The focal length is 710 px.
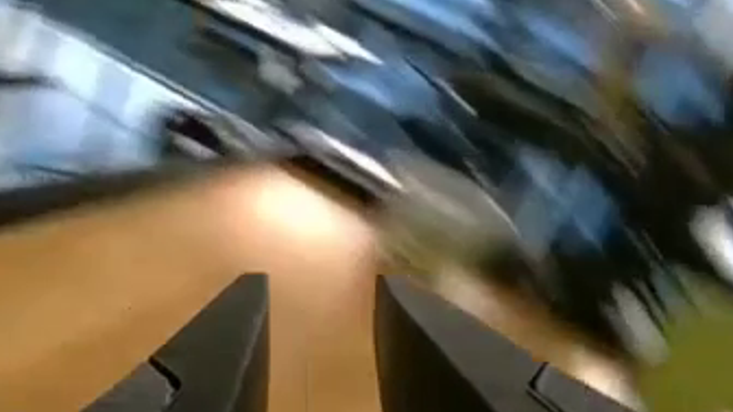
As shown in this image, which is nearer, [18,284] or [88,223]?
[18,284]

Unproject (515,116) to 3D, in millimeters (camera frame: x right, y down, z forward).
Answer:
(223, -138, 1140)

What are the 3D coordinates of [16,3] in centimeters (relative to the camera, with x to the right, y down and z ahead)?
(-178.7, -104.1, 333.7)

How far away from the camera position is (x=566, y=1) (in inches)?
121.74

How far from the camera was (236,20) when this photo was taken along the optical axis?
2619 millimetres

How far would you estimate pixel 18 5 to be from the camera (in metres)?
3.33

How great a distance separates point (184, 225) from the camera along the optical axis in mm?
550

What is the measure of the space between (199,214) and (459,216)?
23.5cm

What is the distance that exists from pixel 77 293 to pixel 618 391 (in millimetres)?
487

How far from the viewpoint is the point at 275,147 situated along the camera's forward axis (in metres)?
0.81

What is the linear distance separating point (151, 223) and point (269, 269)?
9.9 cm

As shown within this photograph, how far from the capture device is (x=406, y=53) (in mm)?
3295

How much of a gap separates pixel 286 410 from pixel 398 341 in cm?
33.2

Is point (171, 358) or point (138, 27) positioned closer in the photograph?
point (171, 358)

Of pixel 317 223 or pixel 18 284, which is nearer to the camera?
pixel 18 284

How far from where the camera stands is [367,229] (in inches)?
29.47

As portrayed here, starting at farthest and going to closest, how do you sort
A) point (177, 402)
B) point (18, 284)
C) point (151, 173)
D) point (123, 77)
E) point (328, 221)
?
point (123, 77) > point (328, 221) > point (151, 173) > point (18, 284) > point (177, 402)

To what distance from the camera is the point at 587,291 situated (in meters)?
0.76

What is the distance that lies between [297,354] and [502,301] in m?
0.33

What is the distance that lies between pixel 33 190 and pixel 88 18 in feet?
10.50

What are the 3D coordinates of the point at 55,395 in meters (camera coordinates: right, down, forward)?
(-0.149, 0.092, 0.322)

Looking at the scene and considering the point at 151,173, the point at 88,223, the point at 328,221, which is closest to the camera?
the point at 88,223

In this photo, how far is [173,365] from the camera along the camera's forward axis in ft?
0.23
